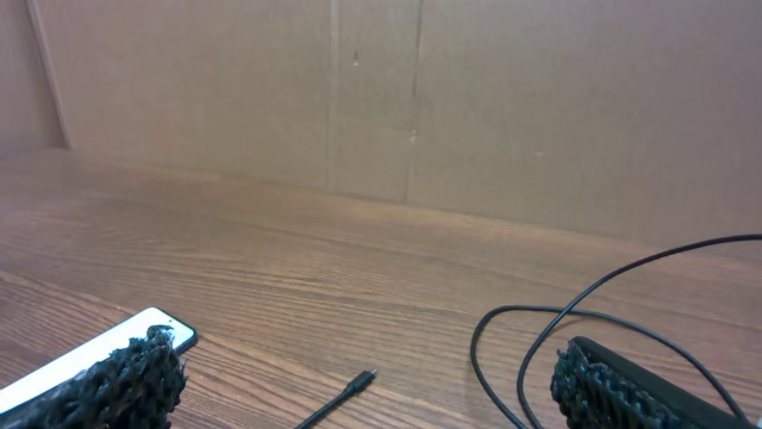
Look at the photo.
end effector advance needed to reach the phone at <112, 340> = 8 inches
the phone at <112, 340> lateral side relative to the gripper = left
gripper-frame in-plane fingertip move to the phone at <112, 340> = left by 10 inches, down by 7 inches
